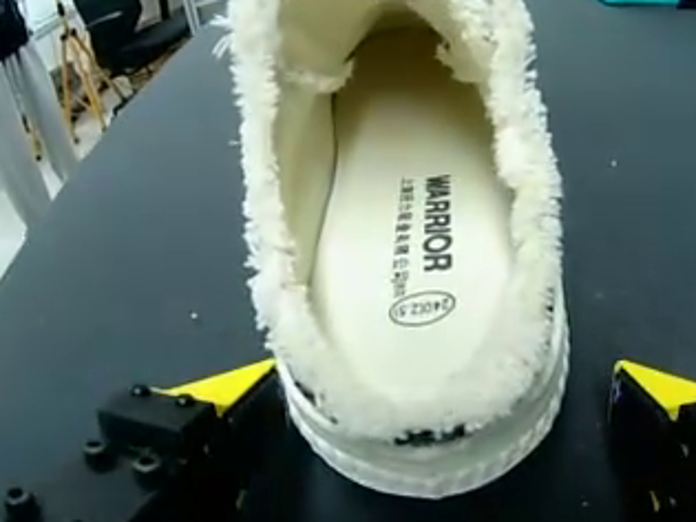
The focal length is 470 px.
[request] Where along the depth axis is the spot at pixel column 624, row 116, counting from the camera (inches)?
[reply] 8.1 inches
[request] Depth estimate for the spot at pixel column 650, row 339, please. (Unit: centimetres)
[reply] 12.0 centimetres
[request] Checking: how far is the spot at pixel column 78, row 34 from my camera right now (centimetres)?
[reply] 235.8 centimetres
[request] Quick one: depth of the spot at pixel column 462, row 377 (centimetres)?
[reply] 8.2 centimetres
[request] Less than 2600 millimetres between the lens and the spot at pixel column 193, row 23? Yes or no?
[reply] yes
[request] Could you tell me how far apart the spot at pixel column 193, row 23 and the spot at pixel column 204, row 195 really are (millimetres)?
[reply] 1291 millimetres
